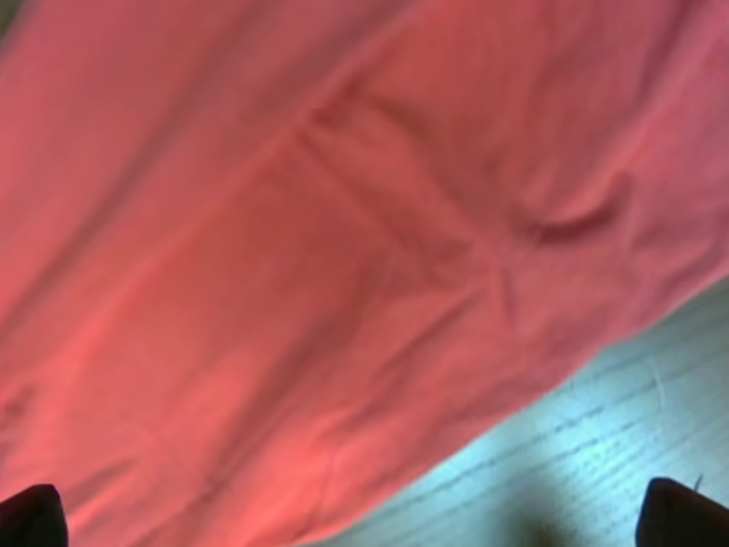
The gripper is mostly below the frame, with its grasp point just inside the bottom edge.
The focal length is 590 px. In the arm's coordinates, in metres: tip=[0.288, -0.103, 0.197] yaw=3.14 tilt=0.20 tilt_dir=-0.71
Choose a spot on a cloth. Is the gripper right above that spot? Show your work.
Cloth: at (305, 212)
Spot straight below the gripper: (414, 263)
Gap right in the image ≈ -0.055 m
Gap up in the image ≈ 0.025 m
Image right, in the arm's axes = (cos(yaw), sin(yaw)) = (cos(3.14), sin(3.14)) = (-1.000, 0.002)
Image up, in the arm's axes = (-sin(yaw), cos(yaw)) = (-0.002, -1.000)
Move = gap right * image right + gap up * image up = -0.055 * (-1.000, 0.002) + 0.025 * (-0.002, -1.000) = (0.055, -0.025) m
New position = tip + move = (0.288, -0.103) + (0.055, -0.025) = (0.343, -0.128) m
Distance to move = sqrt(0.055^2 + (-0.025)^2) = 0.060 m
Lined up (within 0.02 m)? 0.060 >= 0.02, so no
